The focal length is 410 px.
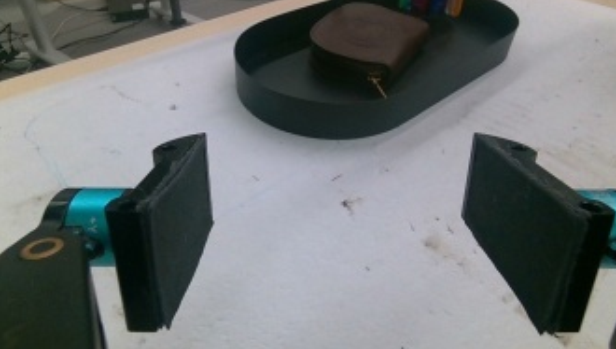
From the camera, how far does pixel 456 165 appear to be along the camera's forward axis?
0.263 metres

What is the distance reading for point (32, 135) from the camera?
0.270m

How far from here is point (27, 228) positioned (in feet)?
0.695

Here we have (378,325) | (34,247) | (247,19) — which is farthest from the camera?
(247,19)

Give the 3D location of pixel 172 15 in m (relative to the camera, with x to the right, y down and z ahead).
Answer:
(-0.396, -0.464, 1.150)

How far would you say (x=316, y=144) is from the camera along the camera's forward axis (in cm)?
27.4

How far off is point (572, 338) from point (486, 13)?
0.343 metres

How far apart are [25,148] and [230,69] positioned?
0.537 ft

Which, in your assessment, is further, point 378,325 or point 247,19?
point 247,19

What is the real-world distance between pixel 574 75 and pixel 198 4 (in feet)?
6.533

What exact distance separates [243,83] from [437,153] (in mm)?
144

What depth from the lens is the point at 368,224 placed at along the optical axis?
0.224m

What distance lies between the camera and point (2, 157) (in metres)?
0.253

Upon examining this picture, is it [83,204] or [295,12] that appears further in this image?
[295,12]

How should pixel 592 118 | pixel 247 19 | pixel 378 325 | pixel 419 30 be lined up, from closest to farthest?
pixel 378 325
pixel 592 118
pixel 419 30
pixel 247 19

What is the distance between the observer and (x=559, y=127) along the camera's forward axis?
29.9cm

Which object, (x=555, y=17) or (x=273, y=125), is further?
(x=555, y=17)

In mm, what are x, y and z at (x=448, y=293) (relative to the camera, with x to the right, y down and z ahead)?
(67, 56, 195)

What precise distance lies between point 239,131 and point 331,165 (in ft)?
0.233

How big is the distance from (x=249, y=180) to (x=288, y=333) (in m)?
0.099

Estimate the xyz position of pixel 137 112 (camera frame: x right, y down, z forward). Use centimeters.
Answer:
(-12.6, -4.6, 29.4)

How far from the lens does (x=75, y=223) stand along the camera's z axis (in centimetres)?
7.6

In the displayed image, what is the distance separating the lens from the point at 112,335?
0.568 feet
